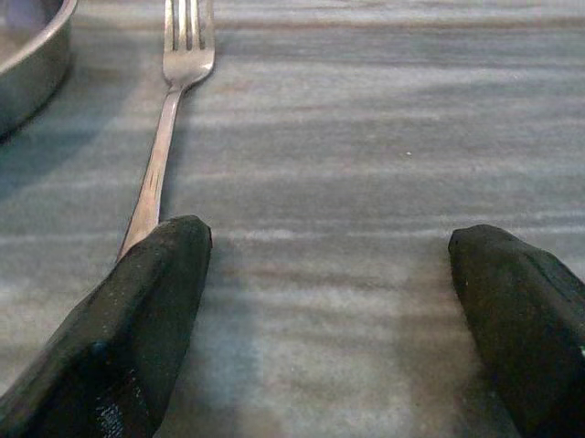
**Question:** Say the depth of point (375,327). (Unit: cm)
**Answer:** Roughly 9.0 cm.

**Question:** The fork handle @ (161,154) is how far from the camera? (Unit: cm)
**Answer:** Looks like 11.8 cm.

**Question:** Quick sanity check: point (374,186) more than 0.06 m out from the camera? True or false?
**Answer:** True.

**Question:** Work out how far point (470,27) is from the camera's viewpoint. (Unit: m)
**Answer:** I'd say 0.167 m.

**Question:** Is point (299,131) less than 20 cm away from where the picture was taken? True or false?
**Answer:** True.

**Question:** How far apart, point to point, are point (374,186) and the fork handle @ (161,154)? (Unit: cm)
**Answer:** About 6.8 cm.

